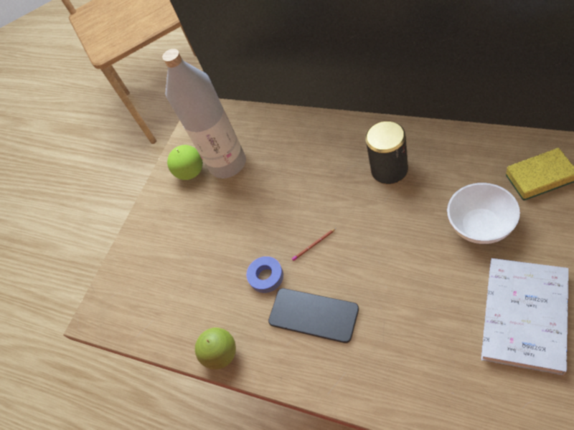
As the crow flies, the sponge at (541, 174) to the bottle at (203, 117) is 63.0 centimetres.
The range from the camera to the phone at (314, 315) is 95.3 centimetres.
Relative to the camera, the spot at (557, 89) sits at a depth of 108.0 centimetres.
